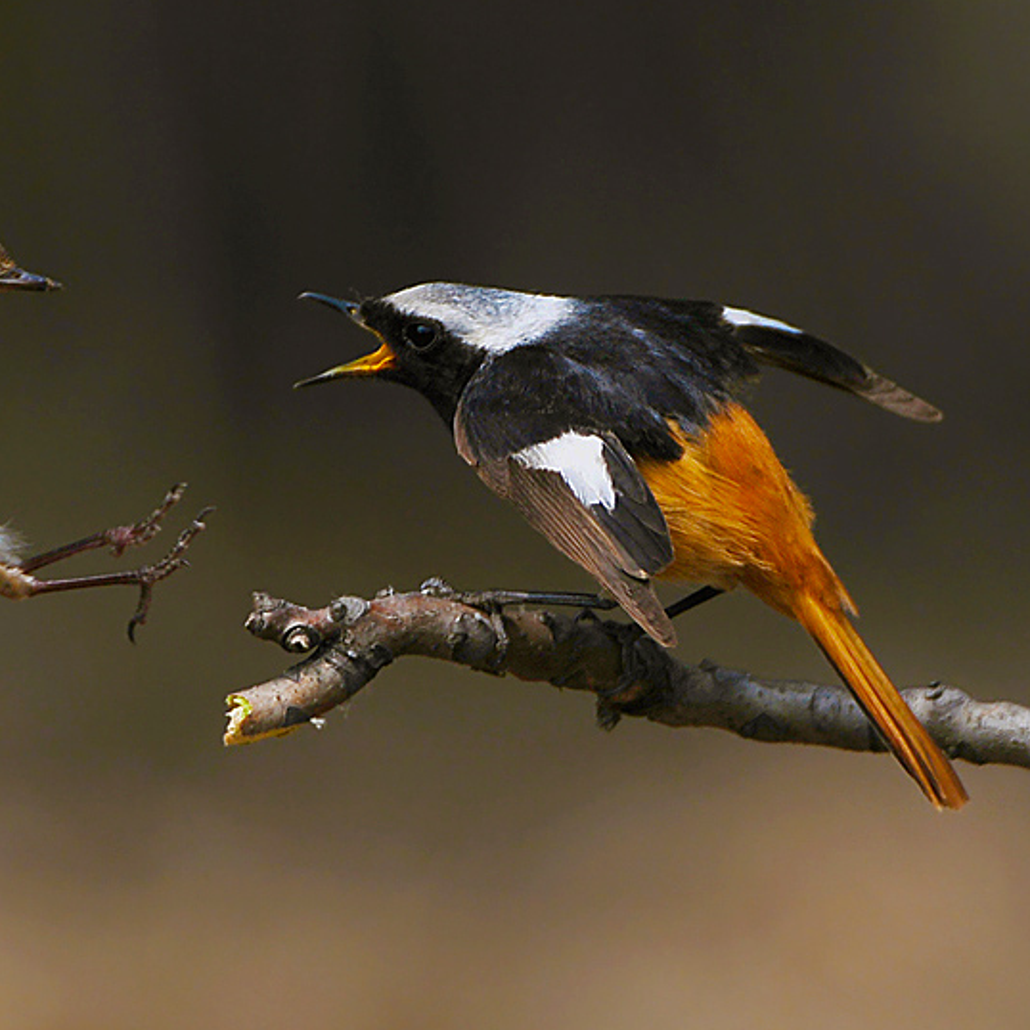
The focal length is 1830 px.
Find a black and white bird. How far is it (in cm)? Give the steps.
Position in the image: (646, 450)
Endpoints: (307, 295), (962, 789)
Size in pixels = sqrt((962 - 307)^2 + (789 - 295)^2) = 820 px
Real size: about 13.3 cm
Depth = focal length * real size / size in pixels = 1830 * 13.3 / 820 = 29.7 cm
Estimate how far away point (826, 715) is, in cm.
29.0
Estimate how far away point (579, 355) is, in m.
0.298
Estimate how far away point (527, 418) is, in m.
0.286
